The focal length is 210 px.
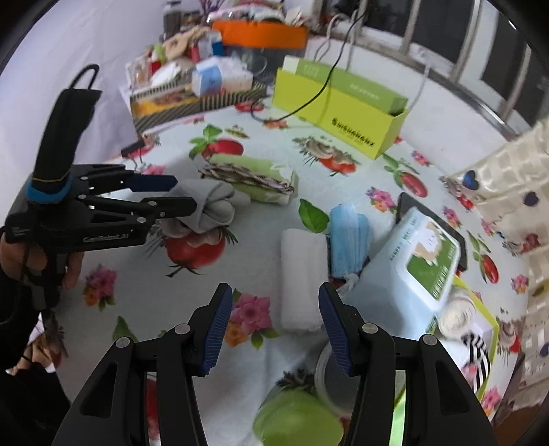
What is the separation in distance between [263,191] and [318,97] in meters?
0.259

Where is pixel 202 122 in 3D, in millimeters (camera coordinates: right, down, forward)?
(-141, -220, 360)

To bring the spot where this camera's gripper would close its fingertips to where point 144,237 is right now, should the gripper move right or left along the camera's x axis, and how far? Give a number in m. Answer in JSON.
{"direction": "left", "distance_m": 0.091}

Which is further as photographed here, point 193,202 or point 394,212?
point 394,212

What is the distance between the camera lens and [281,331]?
176 mm

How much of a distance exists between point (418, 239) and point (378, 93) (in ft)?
0.848

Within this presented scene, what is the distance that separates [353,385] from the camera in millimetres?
109

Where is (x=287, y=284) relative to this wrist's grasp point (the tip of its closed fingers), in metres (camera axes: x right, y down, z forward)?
(0.011, 0.009, 0.057)

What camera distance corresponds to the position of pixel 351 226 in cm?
21.3

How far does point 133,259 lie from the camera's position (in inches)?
7.68

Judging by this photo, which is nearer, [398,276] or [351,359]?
[351,359]

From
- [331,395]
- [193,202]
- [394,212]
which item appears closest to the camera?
[331,395]

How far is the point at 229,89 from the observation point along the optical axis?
0.428 meters

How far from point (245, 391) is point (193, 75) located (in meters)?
0.629

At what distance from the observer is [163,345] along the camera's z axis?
0.064 metres

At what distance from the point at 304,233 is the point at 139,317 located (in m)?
0.189

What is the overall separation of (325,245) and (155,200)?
0.540ft

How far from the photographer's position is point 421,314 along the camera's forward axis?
0.134 metres

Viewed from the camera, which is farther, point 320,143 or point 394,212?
point 320,143

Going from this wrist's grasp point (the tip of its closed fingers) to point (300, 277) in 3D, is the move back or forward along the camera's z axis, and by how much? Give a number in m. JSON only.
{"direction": "forward", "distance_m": 0.057}

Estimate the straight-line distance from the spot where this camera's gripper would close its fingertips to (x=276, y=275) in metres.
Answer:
0.078

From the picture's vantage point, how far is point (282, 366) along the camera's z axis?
0.521ft

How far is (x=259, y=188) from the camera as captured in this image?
0.785 feet

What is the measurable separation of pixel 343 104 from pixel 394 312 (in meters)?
0.349

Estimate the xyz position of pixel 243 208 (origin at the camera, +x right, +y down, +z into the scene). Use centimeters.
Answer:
(-3.6, -3.0, 24.9)

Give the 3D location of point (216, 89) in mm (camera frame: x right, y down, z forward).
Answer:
(-138, -347, 410)

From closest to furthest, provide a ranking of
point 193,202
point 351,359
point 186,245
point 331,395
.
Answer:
point 351,359 → point 331,395 → point 193,202 → point 186,245
